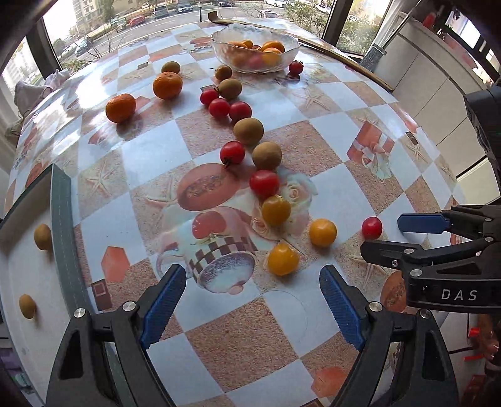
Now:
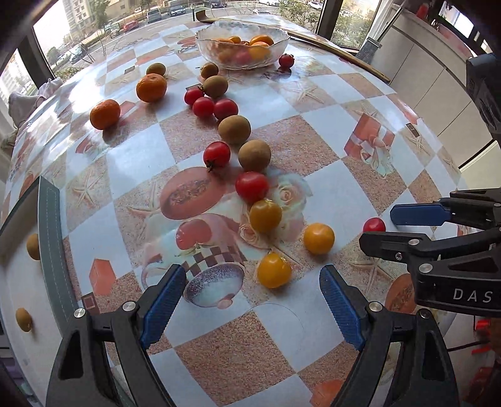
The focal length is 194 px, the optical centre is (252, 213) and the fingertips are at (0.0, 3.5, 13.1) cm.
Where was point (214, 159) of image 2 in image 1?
[230, 157]
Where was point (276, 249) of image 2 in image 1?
[284, 241]
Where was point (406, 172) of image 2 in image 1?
[404, 179]
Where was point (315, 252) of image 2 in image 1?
[319, 245]
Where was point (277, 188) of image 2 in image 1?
[286, 187]
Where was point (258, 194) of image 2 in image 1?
[270, 191]
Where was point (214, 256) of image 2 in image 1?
[227, 245]
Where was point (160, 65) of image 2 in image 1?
[175, 64]
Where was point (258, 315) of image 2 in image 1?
[266, 301]
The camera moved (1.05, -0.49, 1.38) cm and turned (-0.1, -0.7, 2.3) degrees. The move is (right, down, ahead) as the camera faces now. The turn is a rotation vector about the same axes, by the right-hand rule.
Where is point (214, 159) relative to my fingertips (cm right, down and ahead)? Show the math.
Match in image 1: (230, 157)
Lens distortion: too large to triangulate
Depth ≈ 13.4 cm
Right of the camera ≈ -2.8 cm
Down from the camera ≈ -3.9 cm
From the fingertips = (right, down, depth) − fingertips = (-2.8, -3.9, 13.4) − (0.0, 3.5, 13.1) = (-2.8, -7.4, 0.3) cm
Between the fingers? no
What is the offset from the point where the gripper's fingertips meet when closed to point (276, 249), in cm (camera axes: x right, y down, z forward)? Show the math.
Match in image 1: (284, 241)
Lens distortion: small
Corrected for the turn = (284, 241) rotated by (0.1, 0.7, -2.3) degrees = (288, 239)
Disparity in x = 288 − 276 = 12 px
Pixels from centre = 288 − 252 = 36 px
Depth = (focal length × move right − pixels from centre × move ahead) / disparity = (194 × 1.05 − 36 × 1.38) / 12 = (203.7 − 49.68) / 12 = 154.02 / 12 = 12.8 cm
Right of the camera = (x − centre x) × depth / focal length = (276 − 252) × 12.8 / 194 = 1.6 cm
Down from the camera = (y − centre y) × depth / focal length = (249 − 213) × 12.8 / 194 = 2.4 cm
From the fingertips = (right, down, depth) − fingertips = (1.6, 2.4, 12.8) − (0.0, 3.5, 13.1) = (1.6, -1.1, -0.3) cm
Between the fingers? maybe
